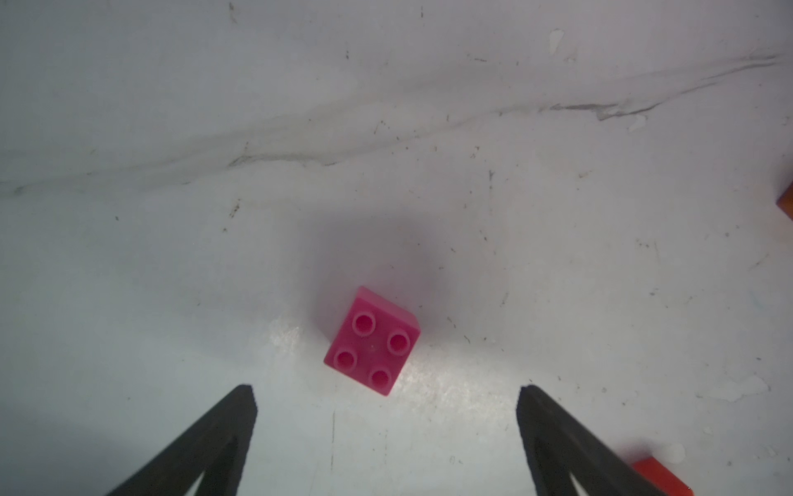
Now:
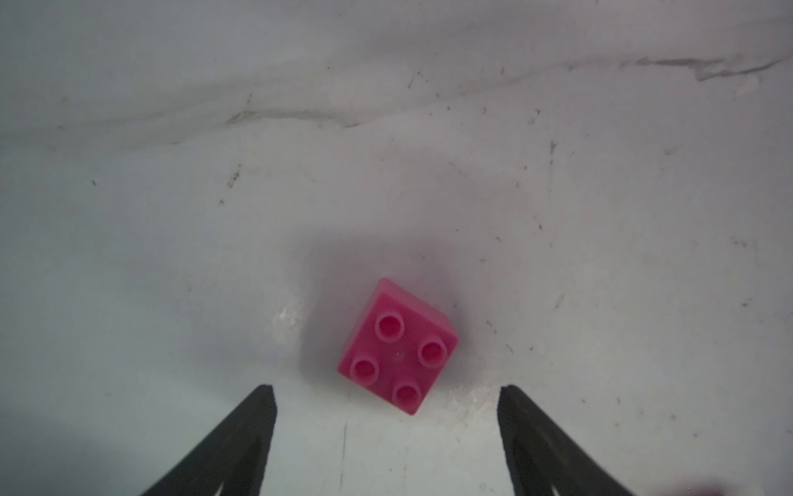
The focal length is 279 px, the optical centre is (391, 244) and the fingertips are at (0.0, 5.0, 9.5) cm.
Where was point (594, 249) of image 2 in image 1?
[530, 255]
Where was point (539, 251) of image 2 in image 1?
[486, 258]
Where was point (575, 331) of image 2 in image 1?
[520, 322]
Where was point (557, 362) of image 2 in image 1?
[507, 349]
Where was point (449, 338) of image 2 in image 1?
[412, 331]
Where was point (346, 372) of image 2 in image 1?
[331, 362]
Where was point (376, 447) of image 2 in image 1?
[359, 430]
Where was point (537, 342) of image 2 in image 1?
[489, 333]
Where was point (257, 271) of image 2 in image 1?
[255, 285]
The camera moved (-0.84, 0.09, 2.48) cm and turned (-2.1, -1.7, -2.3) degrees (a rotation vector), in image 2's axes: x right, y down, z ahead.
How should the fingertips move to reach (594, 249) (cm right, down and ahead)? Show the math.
Match in image 1: (530, 255)
Lens distortion: small
With the camera's turn undone = (530, 255) rotated by (2.1, 1.7, 2.3) degrees = (540, 251)
Shift in x = 540 - 594 = -54 px
Pixels from centre = 540 - 391 = 149 px
Depth = (focal length × move right - pixels from centre × move ahead) / shift = (279 × (-0.84) - 149 × 2.48) / (-54) = (-234.36 - 369.52) / (-54) = -603.88 / (-54) = 11.2 cm
Right of the camera = (x - centre x) × depth / focal length = (594 - 391) × 11.2 / 279 = 8.1 cm
Down from the camera = (y - centre y) × depth / focal length = (249 - 244) × 11.2 / 279 = 0.2 cm
Offset = (right, down, depth) - fingertips = (8.1, 0.2, 11.2) - (0.0, 5.0, 9.5) = (8.1, -4.8, 1.7) cm
Is that point where the fingertips would close? no
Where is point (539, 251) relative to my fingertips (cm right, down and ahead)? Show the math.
Match in image 1: (486, 258)
Lens distortion: small
With the camera's turn undone = (486, 258) rotated by (2.1, 1.7, 2.3) degrees = (495, 252)
Shift in x = 495 - 539 = -44 px
Pixels from centre = 495 - 391 = 104 px
Depth = (focal length × move right - pixels from centre × move ahead) / shift = (279 × (-0.84) - 104 × 2.48) / (-44) = (-234.36 - 257.92) / (-44) = -492.28 / (-44) = 11.2 cm
Right of the camera = (x - centre x) × depth / focal length = (539 - 391) × 11.2 / 279 = 5.9 cm
Down from the camera = (y - centre y) × depth / focal length = (251 - 244) × 11.2 / 279 = 0.3 cm
Offset = (right, down, depth) - fingertips = (5.9, 0.3, 11.2) - (0.0, 5.0, 9.5) = (5.9, -4.7, 1.7) cm
Is that point where the fingertips would close? no
